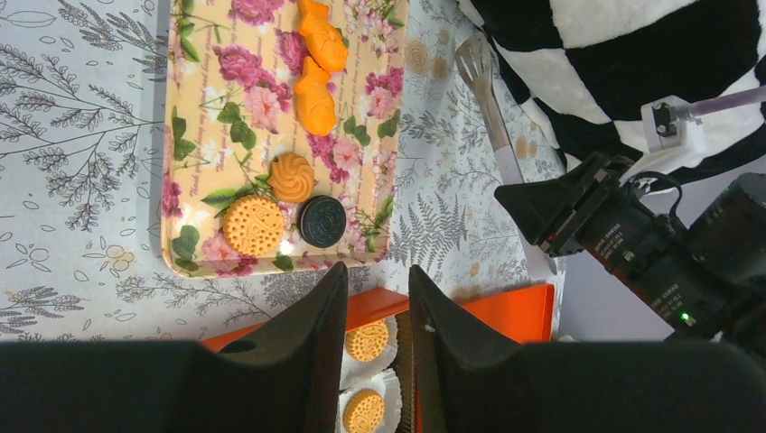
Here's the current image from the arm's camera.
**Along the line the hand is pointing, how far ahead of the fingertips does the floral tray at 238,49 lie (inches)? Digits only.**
7.9

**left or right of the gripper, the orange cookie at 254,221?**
left

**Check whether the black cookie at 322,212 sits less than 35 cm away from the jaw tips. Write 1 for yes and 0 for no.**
1

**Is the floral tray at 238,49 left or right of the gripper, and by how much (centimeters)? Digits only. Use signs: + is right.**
-10.8

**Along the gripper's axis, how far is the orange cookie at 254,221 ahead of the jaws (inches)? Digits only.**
4.3

